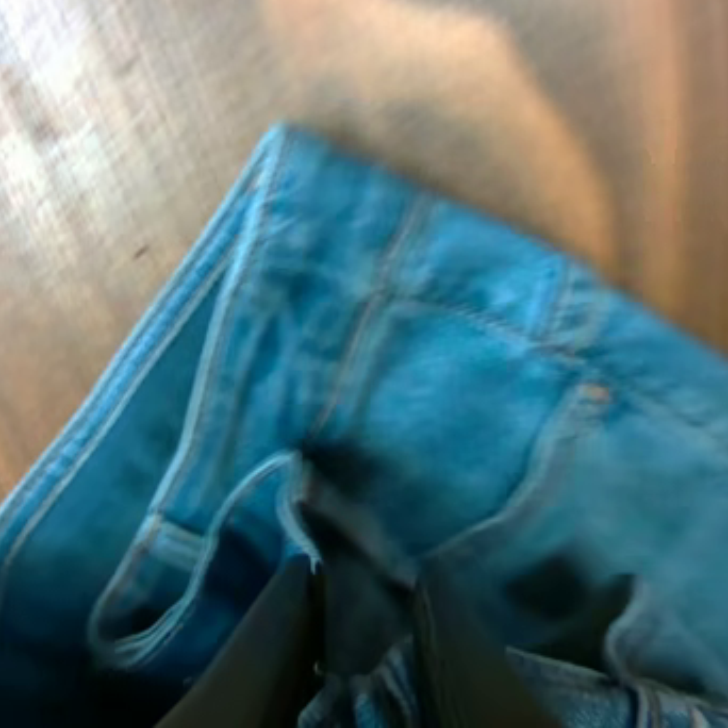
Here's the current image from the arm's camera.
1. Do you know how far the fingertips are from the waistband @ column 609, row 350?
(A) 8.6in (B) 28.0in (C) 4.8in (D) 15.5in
(C)
